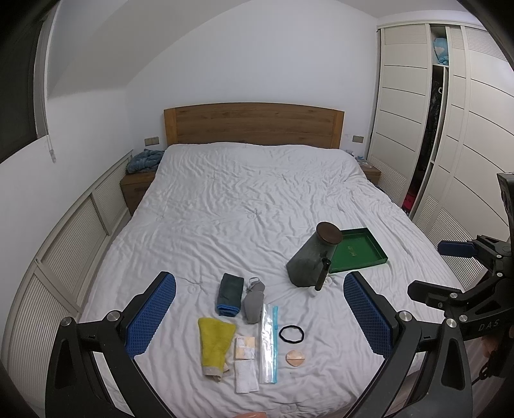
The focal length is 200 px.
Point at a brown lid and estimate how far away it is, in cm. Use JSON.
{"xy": [329, 232], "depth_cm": 59.9}
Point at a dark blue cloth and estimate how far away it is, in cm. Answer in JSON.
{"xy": [147, 160], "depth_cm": 174.7}
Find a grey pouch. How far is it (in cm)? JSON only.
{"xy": [252, 304], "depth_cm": 55.0}
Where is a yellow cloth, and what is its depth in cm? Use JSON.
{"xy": [217, 334], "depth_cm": 49.2}
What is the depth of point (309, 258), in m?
0.633
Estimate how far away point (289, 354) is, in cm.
47.6
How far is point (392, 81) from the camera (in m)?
1.465
